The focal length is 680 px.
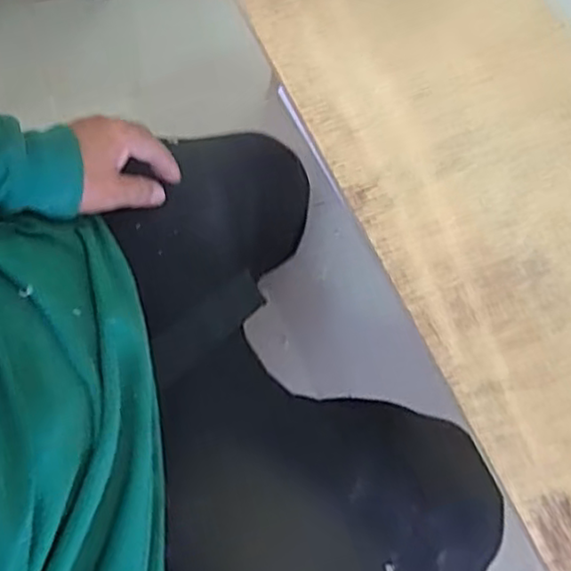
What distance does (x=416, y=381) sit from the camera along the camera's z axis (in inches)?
29.85

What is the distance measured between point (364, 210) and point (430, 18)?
182 millimetres

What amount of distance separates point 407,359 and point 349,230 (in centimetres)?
14.9

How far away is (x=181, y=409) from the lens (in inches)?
19.34

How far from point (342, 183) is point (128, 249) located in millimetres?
176

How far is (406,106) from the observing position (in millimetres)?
556

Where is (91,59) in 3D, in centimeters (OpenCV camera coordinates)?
(-25.5, -29.6, 83.7)

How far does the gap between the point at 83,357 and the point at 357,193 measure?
241mm

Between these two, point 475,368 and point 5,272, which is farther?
point 475,368

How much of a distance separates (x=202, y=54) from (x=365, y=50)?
347 mm

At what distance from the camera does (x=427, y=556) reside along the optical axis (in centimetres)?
52.8

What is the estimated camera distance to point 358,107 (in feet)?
1.811

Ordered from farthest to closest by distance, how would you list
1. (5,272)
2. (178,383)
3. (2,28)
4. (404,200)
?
(2,28) > (404,200) > (178,383) > (5,272)

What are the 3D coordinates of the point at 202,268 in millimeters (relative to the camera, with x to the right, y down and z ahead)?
(-67, -16, 551)

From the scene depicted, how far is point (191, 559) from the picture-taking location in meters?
0.463

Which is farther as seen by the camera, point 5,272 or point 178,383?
point 178,383

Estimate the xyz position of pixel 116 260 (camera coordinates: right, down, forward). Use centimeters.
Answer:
(-12.4, -1.9, 49.4)

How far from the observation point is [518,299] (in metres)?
0.542

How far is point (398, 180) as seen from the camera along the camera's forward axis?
546mm

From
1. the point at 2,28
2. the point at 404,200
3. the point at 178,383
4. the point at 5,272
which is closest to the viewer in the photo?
the point at 5,272

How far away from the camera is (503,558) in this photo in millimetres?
776

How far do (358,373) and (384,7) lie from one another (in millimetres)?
383

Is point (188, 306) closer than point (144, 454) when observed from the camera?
No
